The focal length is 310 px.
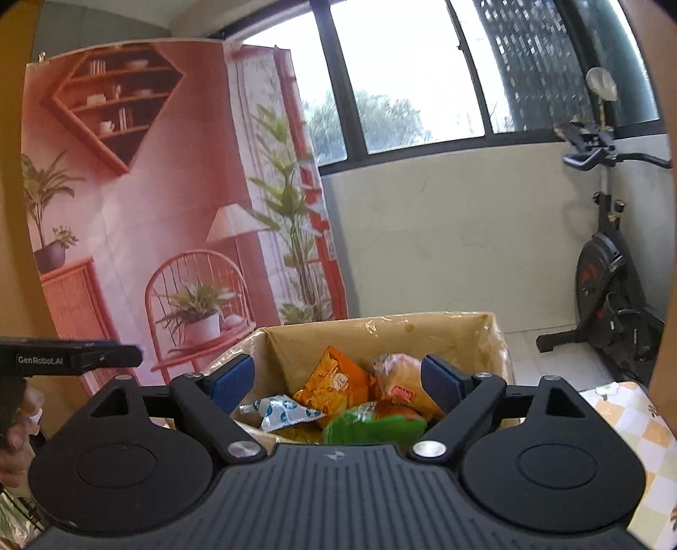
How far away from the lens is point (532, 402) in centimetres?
6.9

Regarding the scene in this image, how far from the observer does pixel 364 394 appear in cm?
31.2

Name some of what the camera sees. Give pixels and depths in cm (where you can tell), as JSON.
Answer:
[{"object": "cardboard box", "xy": [486, 334], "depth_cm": 28.0}, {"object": "orange chip bag", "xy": [334, 380], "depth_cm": 31.8}, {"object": "exercise bike", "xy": [609, 270]}, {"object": "yellow checked cloth", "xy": [626, 418]}, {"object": "bread pack", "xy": [402, 380], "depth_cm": 27.0}, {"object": "green bag", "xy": [372, 427]}]

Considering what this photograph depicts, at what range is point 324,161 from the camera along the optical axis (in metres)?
1.805

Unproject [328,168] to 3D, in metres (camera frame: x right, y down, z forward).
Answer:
(-0.038, -0.645, 1.745)

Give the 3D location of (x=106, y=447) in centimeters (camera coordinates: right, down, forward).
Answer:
(-4.9, 3.6, 4.7)

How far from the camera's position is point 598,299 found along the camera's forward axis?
97.9cm

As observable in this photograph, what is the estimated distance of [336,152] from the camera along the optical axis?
1.766 m

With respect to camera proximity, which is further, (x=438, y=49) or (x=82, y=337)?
(x=438, y=49)

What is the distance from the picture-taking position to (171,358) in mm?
1005

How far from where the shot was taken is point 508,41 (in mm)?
1234

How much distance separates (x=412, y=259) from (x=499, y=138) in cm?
82.8

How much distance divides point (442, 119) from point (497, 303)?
3.467 feet

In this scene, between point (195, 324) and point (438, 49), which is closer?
point (195, 324)

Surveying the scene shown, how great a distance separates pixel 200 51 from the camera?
98.3 centimetres

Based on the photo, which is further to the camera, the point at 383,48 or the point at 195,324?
the point at 383,48

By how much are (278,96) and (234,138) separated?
34.4 centimetres

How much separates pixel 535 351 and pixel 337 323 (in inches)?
55.53
